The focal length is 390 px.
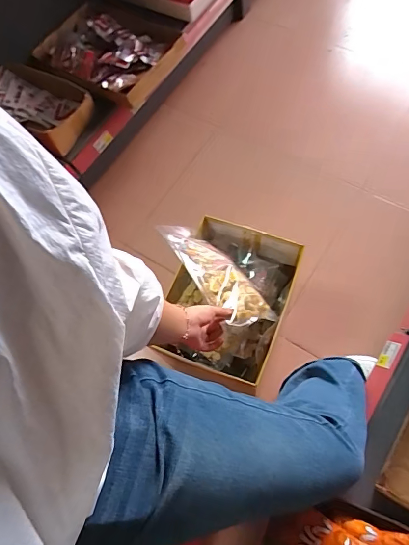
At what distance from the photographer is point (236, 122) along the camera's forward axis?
49.19 inches

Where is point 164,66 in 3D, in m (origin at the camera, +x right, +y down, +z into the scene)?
(-0.109, -0.571, 1.100)

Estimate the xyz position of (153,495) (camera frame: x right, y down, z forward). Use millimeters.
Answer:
(-49, 216, 377)

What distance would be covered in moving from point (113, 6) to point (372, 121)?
83.9cm

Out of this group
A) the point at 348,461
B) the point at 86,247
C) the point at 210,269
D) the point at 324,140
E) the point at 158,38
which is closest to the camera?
the point at 86,247

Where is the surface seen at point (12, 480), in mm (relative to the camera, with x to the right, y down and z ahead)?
(-115, 125, 236)

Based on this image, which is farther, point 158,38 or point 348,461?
point 158,38

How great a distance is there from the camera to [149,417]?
0.400 m

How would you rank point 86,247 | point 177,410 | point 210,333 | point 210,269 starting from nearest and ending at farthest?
point 86,247
point 177,410
point 210,333
point 210,269

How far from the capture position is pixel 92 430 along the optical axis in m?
0.264

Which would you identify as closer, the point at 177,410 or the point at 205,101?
the point at 177,410

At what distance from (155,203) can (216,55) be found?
0.540 metres

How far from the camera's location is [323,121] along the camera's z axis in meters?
1.214

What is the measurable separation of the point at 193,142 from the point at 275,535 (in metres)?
1.076

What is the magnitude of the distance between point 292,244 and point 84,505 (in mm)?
615

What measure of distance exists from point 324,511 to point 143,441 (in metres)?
0.431

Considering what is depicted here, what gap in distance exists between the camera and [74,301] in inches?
8.49

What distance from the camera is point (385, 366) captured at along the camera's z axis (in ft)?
2.546

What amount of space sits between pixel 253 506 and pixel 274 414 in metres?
0.102

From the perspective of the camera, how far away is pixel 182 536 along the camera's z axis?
16.02 inches

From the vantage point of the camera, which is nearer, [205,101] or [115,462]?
[115,462]

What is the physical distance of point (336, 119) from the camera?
120.3 cm

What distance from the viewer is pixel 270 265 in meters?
0.824
